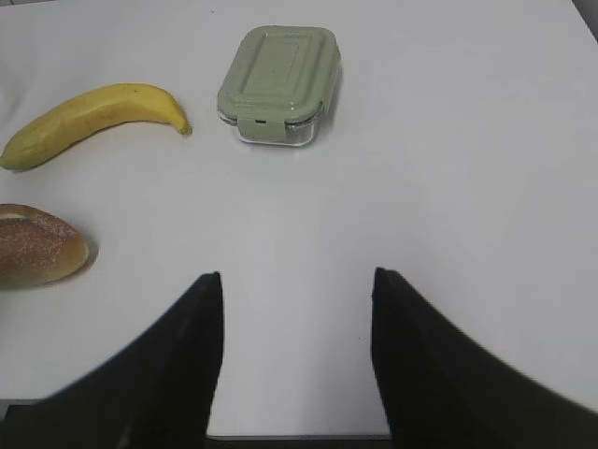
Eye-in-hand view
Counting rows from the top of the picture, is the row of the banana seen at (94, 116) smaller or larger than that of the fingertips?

smaller

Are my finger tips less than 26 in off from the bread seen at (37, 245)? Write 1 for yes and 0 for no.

1

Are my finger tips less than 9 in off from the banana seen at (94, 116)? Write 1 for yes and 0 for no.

0

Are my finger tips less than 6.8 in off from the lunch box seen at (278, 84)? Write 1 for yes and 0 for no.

0

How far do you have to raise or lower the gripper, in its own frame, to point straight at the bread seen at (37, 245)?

4.1 in down

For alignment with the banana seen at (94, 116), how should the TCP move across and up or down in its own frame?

8.1 in left and 1.6 in down

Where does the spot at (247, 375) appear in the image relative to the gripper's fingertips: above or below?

below

